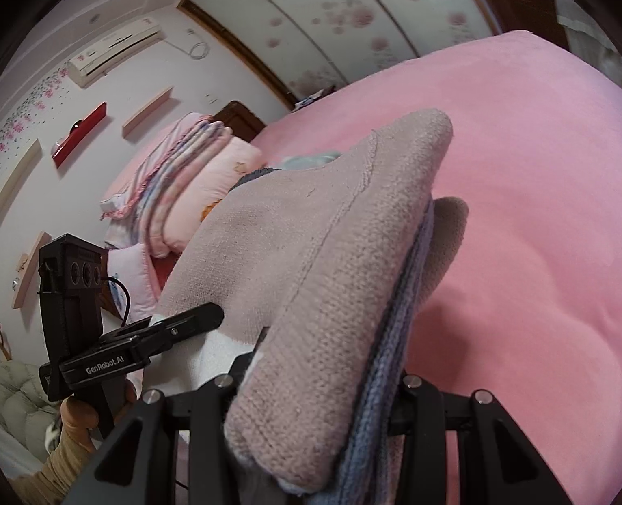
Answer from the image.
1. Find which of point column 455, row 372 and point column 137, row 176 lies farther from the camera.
point column 137, row 176
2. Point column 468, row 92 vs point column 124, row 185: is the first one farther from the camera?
No.
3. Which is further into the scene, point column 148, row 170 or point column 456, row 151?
point column 148, row 170
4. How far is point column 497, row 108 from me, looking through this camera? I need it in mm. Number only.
375
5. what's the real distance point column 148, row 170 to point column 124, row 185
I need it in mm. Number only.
124
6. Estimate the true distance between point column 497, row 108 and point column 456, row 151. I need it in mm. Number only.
205
